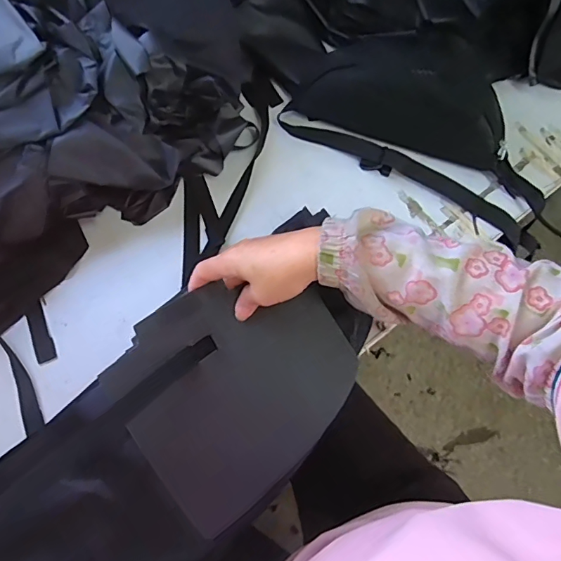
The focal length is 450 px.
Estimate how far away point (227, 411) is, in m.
0.432
